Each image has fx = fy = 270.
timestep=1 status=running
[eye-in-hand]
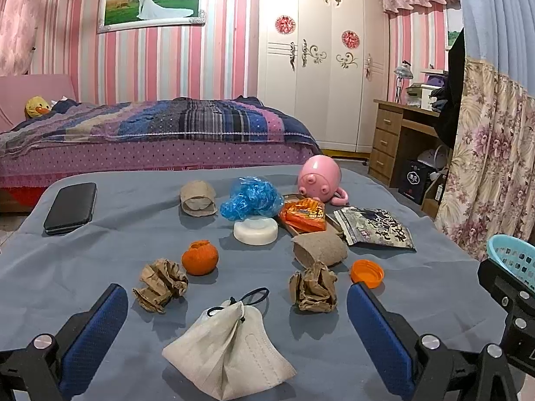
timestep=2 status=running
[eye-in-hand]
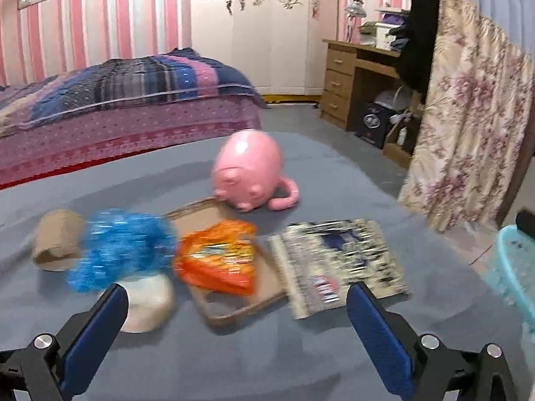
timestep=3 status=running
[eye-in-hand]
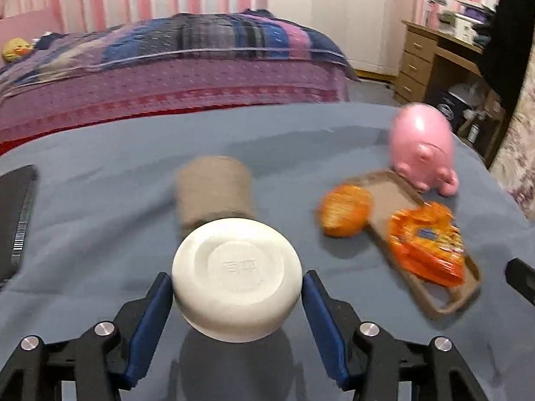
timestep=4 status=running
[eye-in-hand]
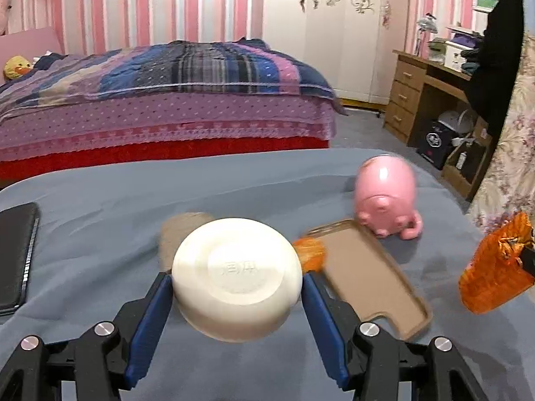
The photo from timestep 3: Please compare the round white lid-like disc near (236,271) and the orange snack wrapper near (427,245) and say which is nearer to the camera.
The round white lid-like disc
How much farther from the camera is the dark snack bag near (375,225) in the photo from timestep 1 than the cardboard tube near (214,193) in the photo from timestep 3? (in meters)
0.180 meters
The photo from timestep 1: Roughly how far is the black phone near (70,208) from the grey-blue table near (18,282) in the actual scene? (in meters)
About 0.172 meters
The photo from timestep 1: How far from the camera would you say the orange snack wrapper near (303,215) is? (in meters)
About 0.372 meters
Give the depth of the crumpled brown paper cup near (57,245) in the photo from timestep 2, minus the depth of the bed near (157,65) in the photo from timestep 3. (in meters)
-0.679 meters
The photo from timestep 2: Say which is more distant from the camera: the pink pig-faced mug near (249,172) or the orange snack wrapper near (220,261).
The pink pig-faced mug
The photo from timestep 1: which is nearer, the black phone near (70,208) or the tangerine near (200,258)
The tangerine
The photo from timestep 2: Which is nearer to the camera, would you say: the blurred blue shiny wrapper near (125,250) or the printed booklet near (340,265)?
The blurred blue shiny wrapper
